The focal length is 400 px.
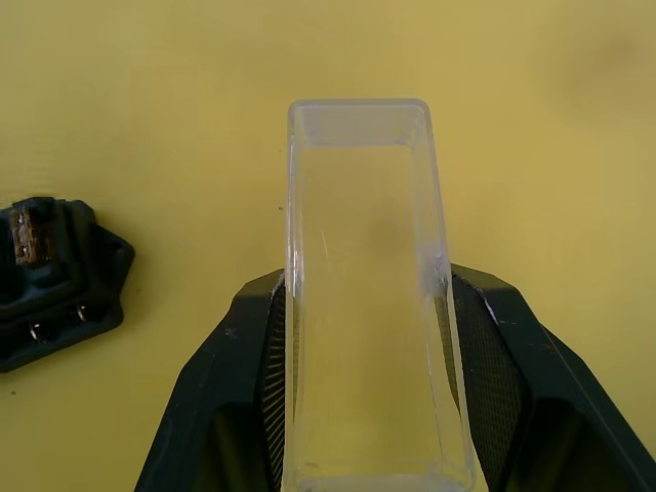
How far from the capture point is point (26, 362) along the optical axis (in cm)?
13.5

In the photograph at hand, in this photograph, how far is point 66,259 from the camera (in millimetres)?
131

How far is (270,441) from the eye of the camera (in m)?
0.063

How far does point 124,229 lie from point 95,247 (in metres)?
0.018

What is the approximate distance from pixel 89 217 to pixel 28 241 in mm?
22

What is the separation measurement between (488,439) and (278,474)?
0.120 ft

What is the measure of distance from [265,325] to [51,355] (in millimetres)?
119

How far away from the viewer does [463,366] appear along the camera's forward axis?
0.263 feet

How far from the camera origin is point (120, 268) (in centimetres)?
14.6

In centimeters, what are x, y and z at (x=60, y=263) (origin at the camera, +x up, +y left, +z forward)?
(-0.7, 8.6, 13.0)

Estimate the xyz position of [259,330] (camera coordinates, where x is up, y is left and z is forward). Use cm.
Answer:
(-1.5, 1.1, 6.8)

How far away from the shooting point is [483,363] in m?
0.071

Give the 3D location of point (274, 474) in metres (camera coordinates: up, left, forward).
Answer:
(-0.038, 0.009, 0.066)

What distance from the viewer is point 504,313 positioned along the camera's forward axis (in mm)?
69

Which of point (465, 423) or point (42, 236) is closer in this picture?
point (465, 423)

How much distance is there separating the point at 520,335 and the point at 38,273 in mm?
138

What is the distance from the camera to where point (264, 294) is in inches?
3.02

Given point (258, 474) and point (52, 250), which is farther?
point (52, 250)

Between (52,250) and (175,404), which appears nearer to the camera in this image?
(175,404)

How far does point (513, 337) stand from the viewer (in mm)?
65

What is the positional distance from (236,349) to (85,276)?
3.75 inches
